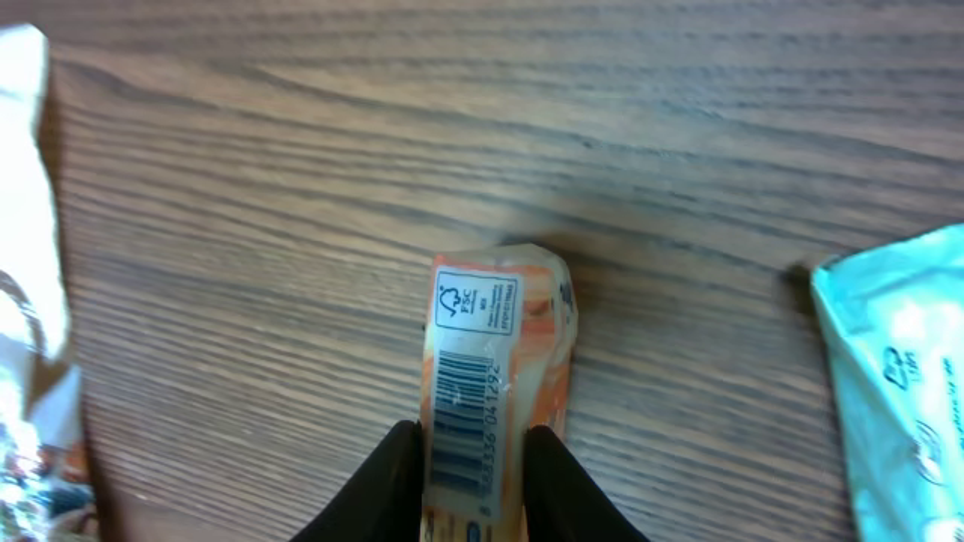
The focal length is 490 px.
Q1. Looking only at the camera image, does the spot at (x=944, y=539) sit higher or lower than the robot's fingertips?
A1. Lower

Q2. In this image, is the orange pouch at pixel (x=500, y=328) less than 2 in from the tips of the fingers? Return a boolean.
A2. True

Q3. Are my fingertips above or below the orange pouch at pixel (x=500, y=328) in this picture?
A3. Below

